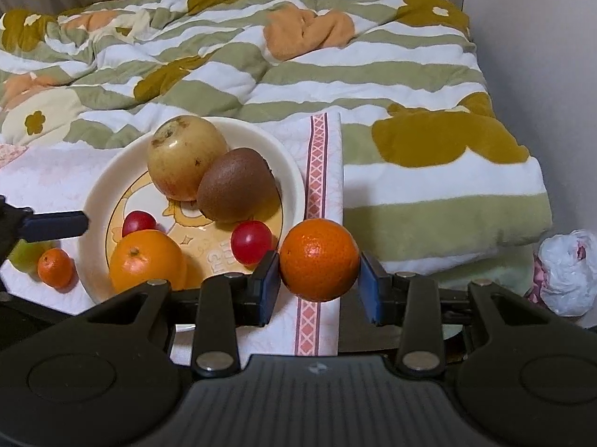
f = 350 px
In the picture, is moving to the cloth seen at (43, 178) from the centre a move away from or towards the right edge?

away from

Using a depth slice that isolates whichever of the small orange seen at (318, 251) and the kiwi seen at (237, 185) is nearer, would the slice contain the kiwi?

no

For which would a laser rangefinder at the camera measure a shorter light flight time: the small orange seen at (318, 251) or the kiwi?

the small orange

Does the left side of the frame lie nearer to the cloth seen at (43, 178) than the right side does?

yes

